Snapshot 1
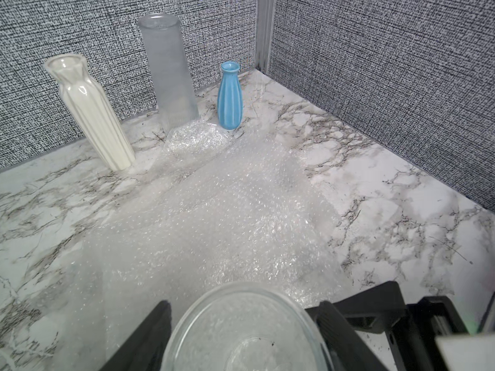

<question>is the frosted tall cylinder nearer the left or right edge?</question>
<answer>left</answer>
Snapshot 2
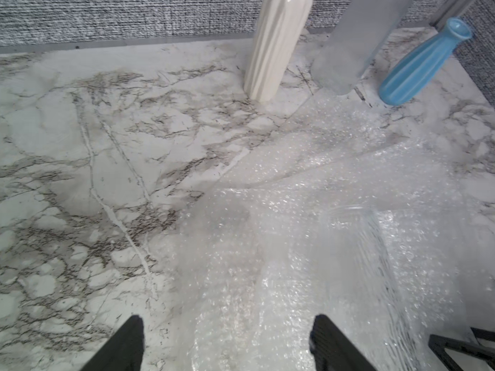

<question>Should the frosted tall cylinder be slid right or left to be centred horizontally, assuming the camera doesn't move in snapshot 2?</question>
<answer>left</answer>
